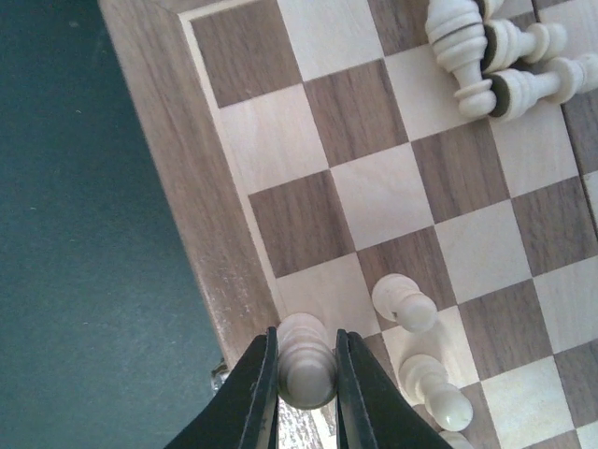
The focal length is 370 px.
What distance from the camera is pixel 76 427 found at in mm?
147

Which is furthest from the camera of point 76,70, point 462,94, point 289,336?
point 76,70

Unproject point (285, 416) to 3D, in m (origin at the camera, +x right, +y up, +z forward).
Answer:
(-0.003, -0.068, 0.130)

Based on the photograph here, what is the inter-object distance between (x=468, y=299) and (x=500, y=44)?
0.282 ft

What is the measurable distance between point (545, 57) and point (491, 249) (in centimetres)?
6.7

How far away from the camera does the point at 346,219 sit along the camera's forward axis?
5.04 inches

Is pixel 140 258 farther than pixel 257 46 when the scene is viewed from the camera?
Yes

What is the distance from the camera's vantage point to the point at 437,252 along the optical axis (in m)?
0.131

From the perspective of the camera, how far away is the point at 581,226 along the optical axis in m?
0.134

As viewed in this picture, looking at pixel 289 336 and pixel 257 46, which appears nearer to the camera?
pixel 289 336

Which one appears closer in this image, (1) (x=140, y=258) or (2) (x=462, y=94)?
(2) (x=462, y=94)

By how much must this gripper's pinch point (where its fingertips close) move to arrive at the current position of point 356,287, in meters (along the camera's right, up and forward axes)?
(0.019, 0.011, 0.034)

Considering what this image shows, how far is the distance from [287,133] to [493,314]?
9.9 centimetres

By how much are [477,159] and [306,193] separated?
0.063m

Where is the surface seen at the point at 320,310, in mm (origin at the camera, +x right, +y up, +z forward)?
(9, -30, 129)

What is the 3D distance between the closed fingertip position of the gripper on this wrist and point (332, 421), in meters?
0.053

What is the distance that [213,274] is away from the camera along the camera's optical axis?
0.126 m

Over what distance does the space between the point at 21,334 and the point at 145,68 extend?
0.115m

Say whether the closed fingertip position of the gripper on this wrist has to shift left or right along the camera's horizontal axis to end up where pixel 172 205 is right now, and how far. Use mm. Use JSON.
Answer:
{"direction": "left", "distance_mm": 45}

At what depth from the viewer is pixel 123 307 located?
0.481 ft

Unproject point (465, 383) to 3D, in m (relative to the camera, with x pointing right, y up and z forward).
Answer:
(0.063, -0.058, 0.134)

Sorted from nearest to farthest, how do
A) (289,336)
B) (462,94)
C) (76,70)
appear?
(289,336)
(462,94)
(76,70)

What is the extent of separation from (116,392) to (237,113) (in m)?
0.121

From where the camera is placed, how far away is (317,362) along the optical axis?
86 millimetres

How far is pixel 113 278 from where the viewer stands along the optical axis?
0.146m

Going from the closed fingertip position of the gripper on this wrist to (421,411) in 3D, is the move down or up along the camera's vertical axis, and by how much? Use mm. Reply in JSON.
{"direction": "down", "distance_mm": 35}

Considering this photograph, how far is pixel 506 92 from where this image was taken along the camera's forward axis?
0.378 ft
